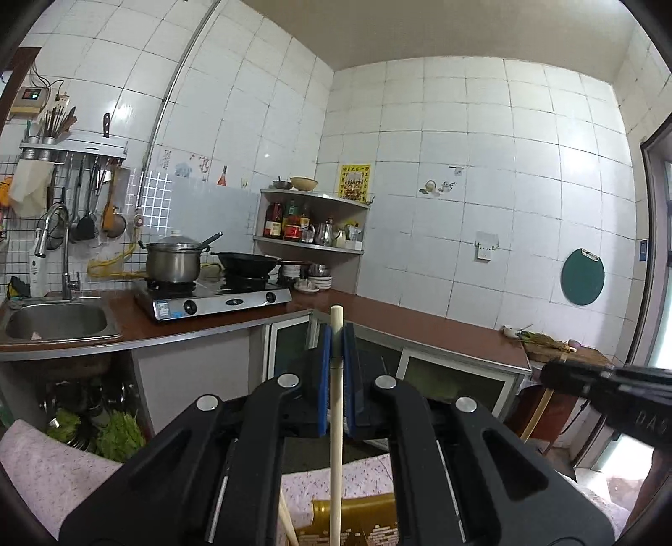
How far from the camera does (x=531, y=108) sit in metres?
1.126

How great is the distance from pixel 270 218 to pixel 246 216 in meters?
0.171

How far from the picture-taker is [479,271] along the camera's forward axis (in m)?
1.422

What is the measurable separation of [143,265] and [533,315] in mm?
2211

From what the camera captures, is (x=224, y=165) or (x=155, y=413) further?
(x=224, y=165)

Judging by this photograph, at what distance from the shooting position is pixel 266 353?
1.117 metres

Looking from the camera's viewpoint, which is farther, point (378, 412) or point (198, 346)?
point (198, 346)

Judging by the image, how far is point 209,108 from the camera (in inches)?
45.77

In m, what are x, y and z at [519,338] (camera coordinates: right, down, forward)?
(1.013, 0.390, 1.126)

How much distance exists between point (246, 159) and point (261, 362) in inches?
47.75

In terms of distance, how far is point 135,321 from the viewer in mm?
708

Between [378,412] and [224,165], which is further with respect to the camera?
[224,165]

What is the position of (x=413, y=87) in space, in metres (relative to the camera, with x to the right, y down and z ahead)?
(0.601, -1.386, 1.585)

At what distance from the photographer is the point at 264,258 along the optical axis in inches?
51.38

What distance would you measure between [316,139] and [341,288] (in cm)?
125.8

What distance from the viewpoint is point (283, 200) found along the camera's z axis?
1.709m

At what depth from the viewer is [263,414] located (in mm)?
62
